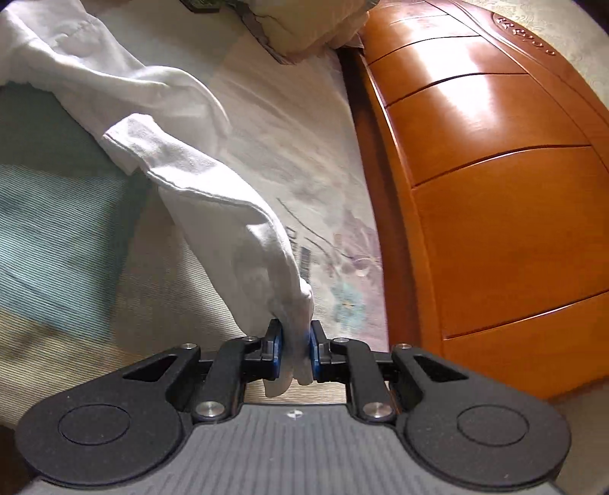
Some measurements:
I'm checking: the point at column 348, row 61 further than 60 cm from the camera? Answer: yes
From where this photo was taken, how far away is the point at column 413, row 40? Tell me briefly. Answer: 60.4 cm or so.
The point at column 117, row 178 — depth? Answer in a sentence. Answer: The point at column 117, row 178 sits about 16.0 cm away.
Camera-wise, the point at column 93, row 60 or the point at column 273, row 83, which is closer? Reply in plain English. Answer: The point at column 93, row 60, by the look of it.
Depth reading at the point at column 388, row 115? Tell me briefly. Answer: 54.1 cm from the camera.
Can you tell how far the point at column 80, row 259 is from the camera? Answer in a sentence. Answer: The point at column 80, row 259 sits about 13.1 cm away.
